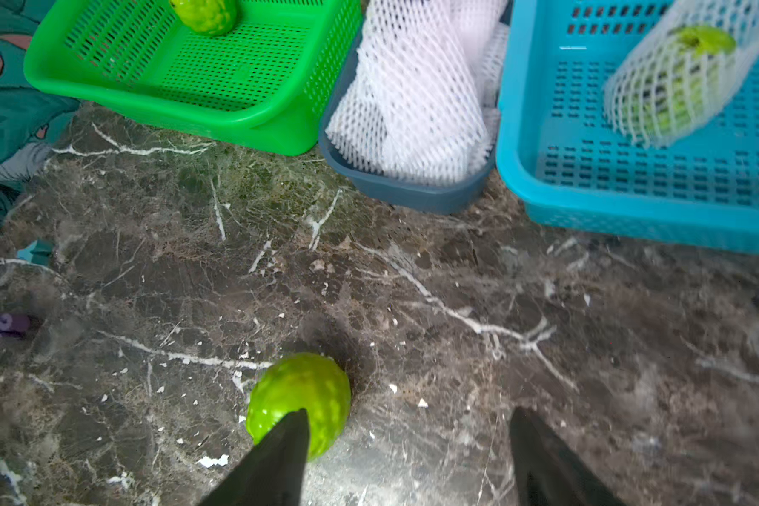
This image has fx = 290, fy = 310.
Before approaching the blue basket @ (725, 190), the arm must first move 276 mm right and 30 mm up.
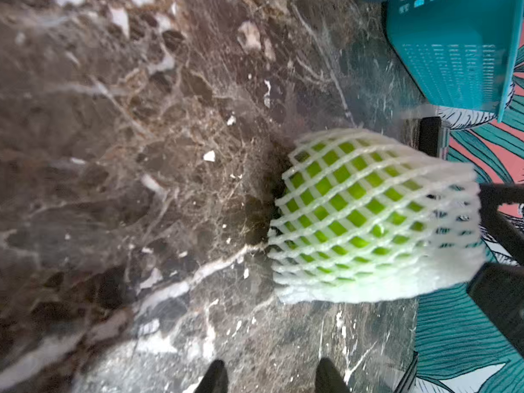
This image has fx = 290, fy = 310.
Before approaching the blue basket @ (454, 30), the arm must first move 158 mm right and 106 mm up.
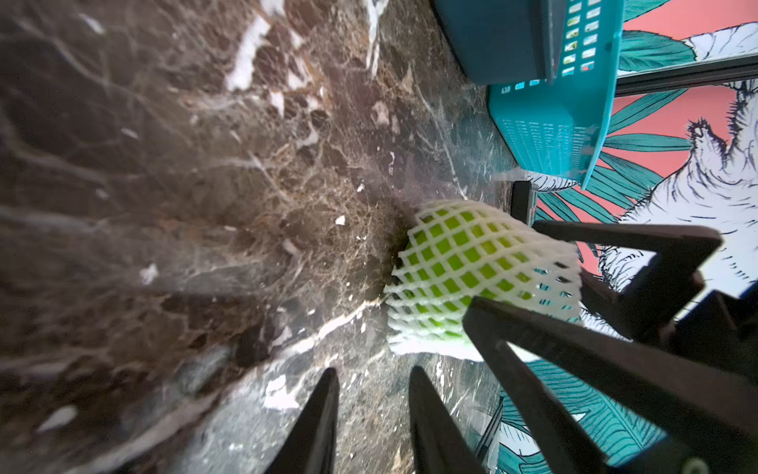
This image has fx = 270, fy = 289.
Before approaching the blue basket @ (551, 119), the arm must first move 177 mm right and 61 mm up.
